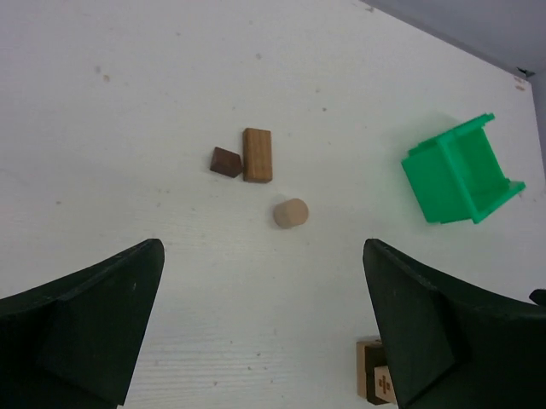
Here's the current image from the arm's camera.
Before I do anything, I need to know how wide the short tan cylinder is. Reply in plain English. Answer: roughly 1.6 inches
How long is the brown rectangular block @ 257,140, as best you can tell? Reply in plain English. Answer: It measures roughly 2.4 inches.
Teleop here, how wide is the small dark brown block @ 226,162 so I can set the jaws? Reply in plain English. Answer: It measures about 1.3 inches.
Which of the short tan cylinder or the green bin is the shorter distance from the camera? Reply in plain English. Answer: I'd say the short tan cylinder.
